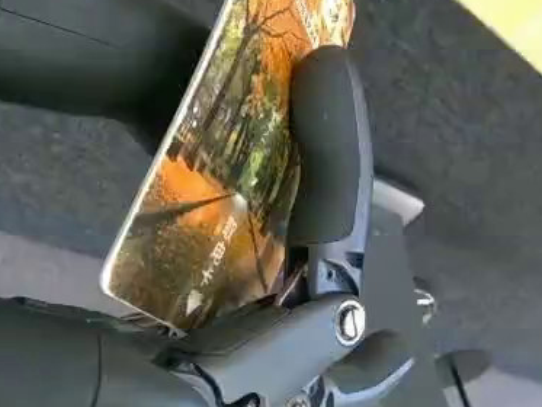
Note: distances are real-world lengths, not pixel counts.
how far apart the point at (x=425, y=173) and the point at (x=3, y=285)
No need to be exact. About 4 feet.
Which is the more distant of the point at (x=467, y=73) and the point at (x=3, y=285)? The point at (x=3, y=285).
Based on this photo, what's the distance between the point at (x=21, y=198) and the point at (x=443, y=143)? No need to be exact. About 3 feet.
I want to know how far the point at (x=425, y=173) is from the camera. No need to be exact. About 5 feet.
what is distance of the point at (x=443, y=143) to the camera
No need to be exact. About 5 feet.
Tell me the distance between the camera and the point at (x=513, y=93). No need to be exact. About 4 feet.
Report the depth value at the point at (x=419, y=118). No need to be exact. About 5 feet.
